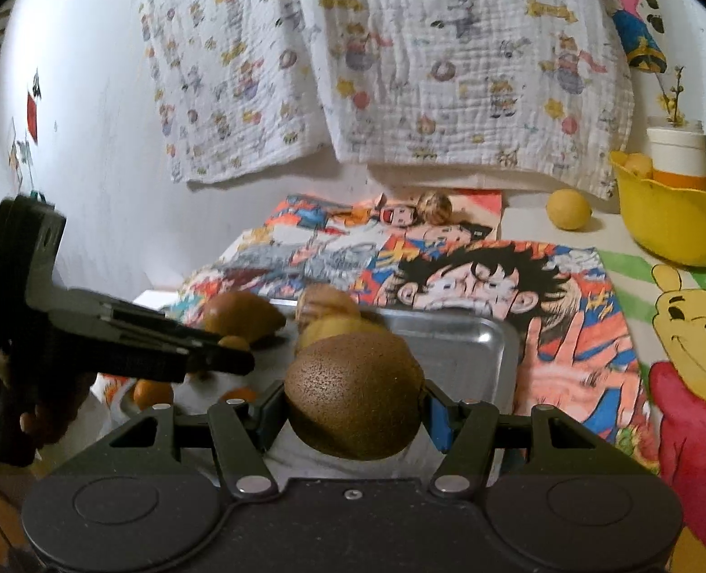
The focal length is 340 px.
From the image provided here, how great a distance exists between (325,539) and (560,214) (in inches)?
17.74

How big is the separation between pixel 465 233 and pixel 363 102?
24.5 centimetres

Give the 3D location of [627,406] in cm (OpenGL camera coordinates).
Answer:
(14.9, -6.2, -12.9)

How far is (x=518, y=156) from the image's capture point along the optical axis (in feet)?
1.37

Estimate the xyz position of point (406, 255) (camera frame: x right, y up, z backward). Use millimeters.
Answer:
(63, 38, -401)

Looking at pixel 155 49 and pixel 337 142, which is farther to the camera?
pixel 155 49

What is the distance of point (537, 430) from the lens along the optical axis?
70 millimetres

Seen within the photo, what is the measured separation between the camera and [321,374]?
0.376 ft

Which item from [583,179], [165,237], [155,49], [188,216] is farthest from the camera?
[165,237]

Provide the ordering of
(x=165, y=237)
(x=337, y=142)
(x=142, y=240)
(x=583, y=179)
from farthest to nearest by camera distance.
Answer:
(x=142, y=240)
(x=165, y=237)
(x=337, y=142)
(x=583, y=179)

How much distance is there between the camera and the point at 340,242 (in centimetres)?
46.1

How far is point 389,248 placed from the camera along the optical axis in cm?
41.7

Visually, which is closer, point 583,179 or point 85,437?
point 85,437

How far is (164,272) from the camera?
3.613 feet

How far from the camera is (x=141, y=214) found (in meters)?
0.99

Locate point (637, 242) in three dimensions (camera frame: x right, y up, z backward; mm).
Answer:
(364, 63, -317)

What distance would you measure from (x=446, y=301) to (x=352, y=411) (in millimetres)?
215

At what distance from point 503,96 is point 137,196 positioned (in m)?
1.09

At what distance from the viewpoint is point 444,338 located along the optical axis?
0.846 ft

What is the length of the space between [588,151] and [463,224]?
0.722ft

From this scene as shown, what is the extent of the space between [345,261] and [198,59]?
1.949ft

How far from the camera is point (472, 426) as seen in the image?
78 mm

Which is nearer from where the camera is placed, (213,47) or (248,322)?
(248,322)
